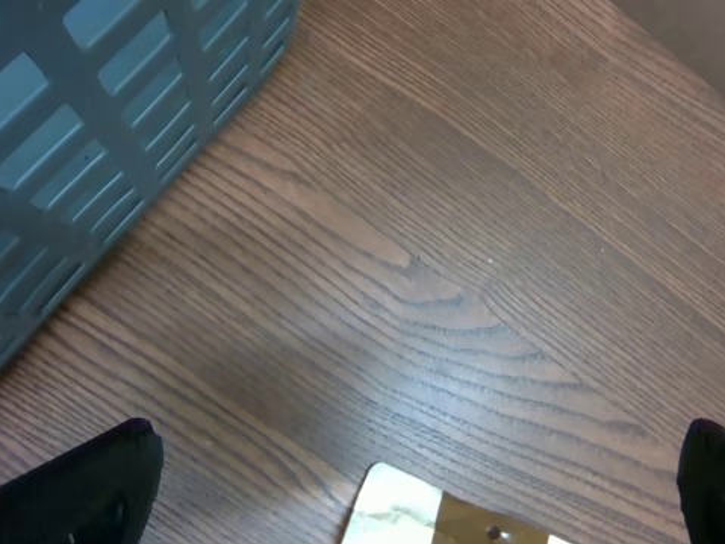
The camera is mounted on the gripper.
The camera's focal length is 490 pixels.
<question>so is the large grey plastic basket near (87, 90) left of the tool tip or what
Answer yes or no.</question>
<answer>yes</answer>
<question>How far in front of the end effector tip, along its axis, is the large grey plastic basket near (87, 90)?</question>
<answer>around 6.6 centimetres</answer>
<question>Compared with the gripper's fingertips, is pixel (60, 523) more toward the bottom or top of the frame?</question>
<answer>bottom</answer>
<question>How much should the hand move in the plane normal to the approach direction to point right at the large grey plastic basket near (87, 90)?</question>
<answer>8.5 centimetres to the left / 5.9 centimetres up</answer>
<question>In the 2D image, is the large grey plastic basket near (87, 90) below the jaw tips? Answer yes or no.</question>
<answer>no</answer>
